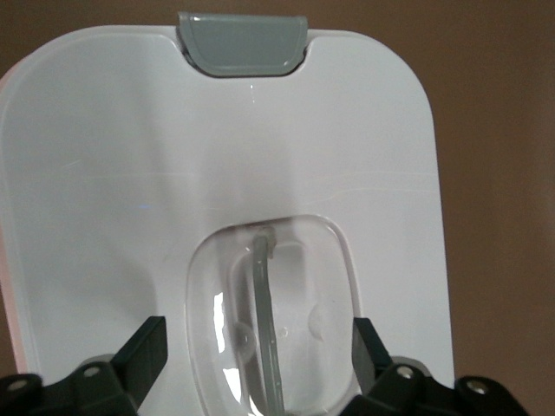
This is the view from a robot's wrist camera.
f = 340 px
Prompt: How far is point 36,64 from point 437,362? Answer in cm.
Response: 27.3

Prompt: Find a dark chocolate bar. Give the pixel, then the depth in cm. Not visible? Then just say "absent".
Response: absent

Prompt: Where in the image do you see a grey plastic clip, and how far from the camera (in cm)? Not visible? Then just say "absent".
Response: 242,43, 16.2 cm

